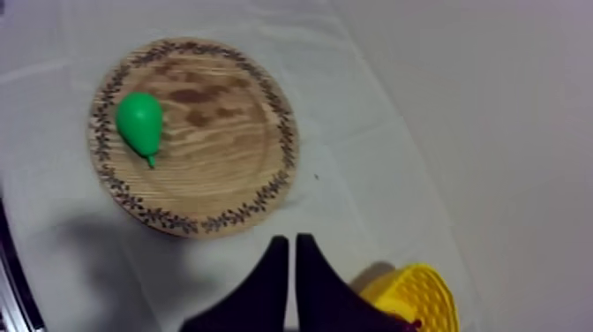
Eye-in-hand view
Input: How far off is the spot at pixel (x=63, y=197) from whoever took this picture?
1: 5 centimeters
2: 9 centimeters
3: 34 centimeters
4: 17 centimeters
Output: 3
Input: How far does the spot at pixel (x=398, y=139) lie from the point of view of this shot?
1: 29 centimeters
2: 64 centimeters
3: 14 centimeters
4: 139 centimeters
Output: 2
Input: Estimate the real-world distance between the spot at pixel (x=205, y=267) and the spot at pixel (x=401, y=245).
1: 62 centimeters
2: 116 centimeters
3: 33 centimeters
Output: 3
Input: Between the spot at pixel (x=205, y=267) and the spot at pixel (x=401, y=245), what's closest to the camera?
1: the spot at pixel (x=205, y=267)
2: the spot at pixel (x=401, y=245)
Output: 1
